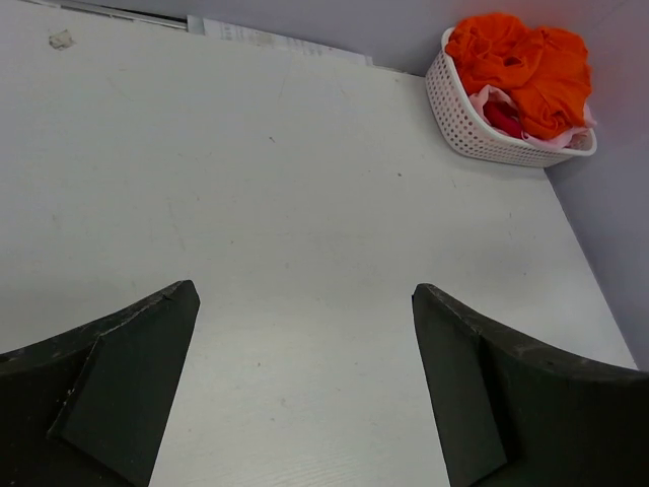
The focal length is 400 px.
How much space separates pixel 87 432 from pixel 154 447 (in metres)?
0.039

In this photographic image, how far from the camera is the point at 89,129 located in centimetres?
43.2

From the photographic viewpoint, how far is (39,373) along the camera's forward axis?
0.224ft

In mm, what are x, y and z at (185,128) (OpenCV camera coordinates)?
(-161, -145, 484)

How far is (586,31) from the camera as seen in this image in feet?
2.529

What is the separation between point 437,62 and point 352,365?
54.0cm

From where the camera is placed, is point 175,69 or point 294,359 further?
point 175,69

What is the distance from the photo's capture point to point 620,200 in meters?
0.739

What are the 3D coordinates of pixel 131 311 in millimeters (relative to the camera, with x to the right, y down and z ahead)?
(-51, 18, 110)

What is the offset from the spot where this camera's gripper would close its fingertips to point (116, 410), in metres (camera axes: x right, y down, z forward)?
(-0.042, 0.022, -0.056)

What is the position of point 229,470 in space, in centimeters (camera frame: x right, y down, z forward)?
(-8.1, 20.6, 36.4)

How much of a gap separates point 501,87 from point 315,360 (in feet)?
1.687

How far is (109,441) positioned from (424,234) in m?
0.542

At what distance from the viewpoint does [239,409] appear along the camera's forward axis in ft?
1.275

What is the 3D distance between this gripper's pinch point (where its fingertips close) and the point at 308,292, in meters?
0.323

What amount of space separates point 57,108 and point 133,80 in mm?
94

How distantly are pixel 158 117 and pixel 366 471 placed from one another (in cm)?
46.5

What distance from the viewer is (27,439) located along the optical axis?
2.61 inches

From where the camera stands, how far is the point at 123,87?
18.45 inches

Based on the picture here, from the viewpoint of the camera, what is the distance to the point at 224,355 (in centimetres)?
40.2

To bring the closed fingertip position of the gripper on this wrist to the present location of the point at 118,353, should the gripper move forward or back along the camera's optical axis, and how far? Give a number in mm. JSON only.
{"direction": "back", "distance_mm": 55}

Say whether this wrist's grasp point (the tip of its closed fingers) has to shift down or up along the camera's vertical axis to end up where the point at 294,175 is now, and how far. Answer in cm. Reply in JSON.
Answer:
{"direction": "up", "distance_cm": 11.2}

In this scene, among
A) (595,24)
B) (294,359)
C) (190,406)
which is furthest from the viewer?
(595,24)

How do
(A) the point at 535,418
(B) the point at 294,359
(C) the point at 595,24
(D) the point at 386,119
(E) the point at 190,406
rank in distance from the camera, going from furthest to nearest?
(C) the point at 595,24
(D) the point at 386,119
(B) the point at 294,359
(E) the point at 190,406
(A) the point at 535,418

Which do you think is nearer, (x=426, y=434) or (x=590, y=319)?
(x=426, y=434)

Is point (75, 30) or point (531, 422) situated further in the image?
point (75, 30)

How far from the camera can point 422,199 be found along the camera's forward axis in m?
0.614
